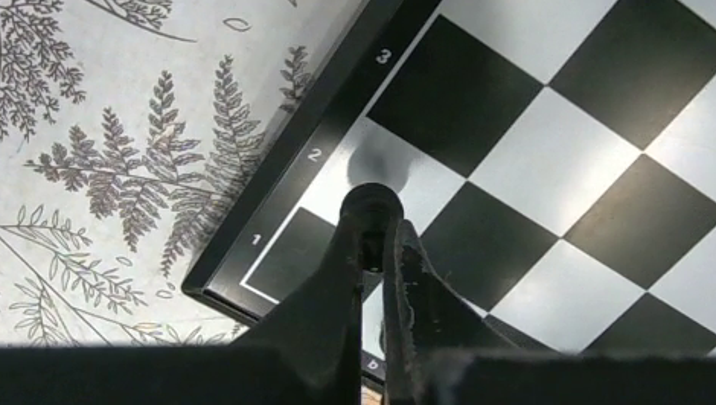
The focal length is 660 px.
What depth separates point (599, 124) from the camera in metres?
0.160

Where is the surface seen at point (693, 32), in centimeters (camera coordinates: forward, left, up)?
(14.6, -7.8, 3.9)

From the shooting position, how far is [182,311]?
0.724 ft

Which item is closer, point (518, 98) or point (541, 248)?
point (518, 98)

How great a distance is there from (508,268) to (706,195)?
0.055m

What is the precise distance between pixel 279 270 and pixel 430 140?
0.058 m

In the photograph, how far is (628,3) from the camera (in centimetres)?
14.4

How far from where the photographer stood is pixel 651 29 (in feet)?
0.481

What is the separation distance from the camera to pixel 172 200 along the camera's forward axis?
19.9 cm

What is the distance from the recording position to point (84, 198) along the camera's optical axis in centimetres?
20.0

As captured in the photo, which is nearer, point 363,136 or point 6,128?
point 363,136

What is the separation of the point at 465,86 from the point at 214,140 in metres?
0.074

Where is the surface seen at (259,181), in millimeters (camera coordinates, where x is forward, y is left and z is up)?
(176, 26, 6)

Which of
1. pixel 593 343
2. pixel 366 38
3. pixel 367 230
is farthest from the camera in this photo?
pixel 593 343

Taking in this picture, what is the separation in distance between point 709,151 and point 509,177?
50mm

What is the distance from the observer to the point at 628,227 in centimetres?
17.5

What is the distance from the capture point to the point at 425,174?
6.70 inches

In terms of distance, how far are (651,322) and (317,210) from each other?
0.102 m

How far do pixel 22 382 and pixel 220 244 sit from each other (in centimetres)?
15.5

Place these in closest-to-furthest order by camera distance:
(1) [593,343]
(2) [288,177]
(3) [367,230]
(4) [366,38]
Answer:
(3) [367,230], (4) [366,38], (2) [288,177], (1) [593,343]

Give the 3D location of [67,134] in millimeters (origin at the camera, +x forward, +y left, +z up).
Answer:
(189, 82, 20)

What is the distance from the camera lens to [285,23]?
0.168m

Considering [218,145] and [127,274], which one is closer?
[218,145]
